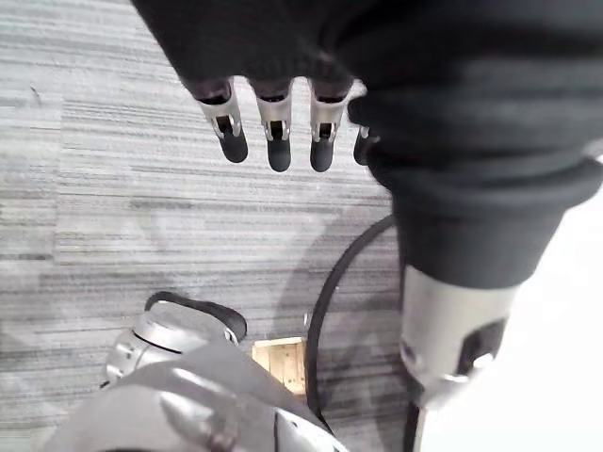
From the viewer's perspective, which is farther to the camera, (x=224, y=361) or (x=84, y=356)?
(x=84, y=356)

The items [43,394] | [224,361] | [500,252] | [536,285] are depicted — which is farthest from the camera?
[43,394]

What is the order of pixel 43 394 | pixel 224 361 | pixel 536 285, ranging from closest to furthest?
pixel 224 361 < pixel 536 285 < pixel 43 394

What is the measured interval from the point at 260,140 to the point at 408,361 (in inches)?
24.46

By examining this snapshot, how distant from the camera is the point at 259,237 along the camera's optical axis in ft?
2.035

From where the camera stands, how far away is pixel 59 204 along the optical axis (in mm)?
538

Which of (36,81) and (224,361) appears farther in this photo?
(36,81)

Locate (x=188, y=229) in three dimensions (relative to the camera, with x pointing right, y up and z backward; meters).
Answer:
(-0.250, 0.010, -0.587)

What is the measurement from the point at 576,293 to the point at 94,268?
0.750 meters

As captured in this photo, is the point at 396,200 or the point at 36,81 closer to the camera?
the point at 396,200

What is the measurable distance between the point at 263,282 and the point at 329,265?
6.11 inches

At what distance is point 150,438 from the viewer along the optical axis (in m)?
0.150

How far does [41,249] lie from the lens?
1.722ft

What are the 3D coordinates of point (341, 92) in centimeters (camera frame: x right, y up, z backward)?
(1.4, 6.4, -12.9)

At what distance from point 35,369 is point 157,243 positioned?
0.303 m

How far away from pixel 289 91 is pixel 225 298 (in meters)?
0.521

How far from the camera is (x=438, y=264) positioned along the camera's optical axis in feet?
0.231

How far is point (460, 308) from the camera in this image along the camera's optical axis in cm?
7.2

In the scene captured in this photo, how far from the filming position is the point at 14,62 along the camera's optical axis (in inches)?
21.33

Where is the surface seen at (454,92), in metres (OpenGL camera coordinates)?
(0.026, 0.025, -0.051)

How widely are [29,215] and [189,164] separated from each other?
0.985 feet

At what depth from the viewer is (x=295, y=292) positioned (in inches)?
24.80

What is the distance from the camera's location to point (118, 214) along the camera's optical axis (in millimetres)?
559
